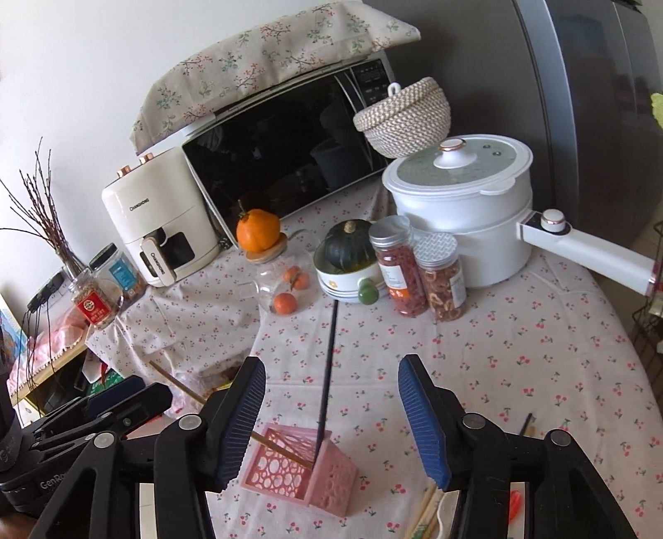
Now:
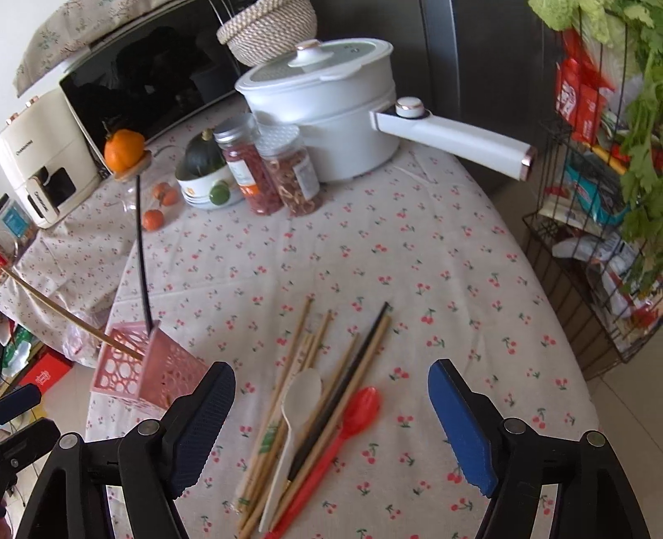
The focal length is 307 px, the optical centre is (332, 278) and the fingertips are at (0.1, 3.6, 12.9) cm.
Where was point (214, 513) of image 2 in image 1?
out of view
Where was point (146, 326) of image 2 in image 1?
[316, 437]
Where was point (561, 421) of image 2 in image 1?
[655, 509]
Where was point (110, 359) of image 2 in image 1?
[262, 457]
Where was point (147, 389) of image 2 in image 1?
[314, 495]
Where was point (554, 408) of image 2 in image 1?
[652, 499]
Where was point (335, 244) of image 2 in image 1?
[483, 354]
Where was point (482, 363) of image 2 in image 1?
[603, 465]
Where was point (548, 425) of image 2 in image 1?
[646, 513]
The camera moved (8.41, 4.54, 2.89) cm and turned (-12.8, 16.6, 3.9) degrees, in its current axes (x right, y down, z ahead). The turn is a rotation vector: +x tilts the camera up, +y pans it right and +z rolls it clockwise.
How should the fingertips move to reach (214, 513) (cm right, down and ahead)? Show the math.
Same point in image 1: out of view, so can't triangulate
Estimated depth ≈ 21.2 cm
Right of the camera ≈ -11.4 cm
Down from the camera ≈ 22.5 cm
From the fingertips = (right, down, depth) − fingertips = (-11.4, 22.5, 21.2) − (0.1, 3.6, 12.9) = (-11.5, 18.9, 8.3) cm
Between the fingers? no
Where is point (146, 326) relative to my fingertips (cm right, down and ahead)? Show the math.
Same point in image 1: (316, 437)
Lens distortion: too large to triangulate
Estimated depth ≈ 24.5 cm
Right of the camera ≈ -17.4 cm
Down from the camera ≈ 4.5 cm
From the fingertips = (right, down, depth) − fingertips = (-17.4, 4.5, 24.5) − (0.1, 3.6, 12.9) = (-17.5, 0.9, 11.6) cm
Between the fingers? no
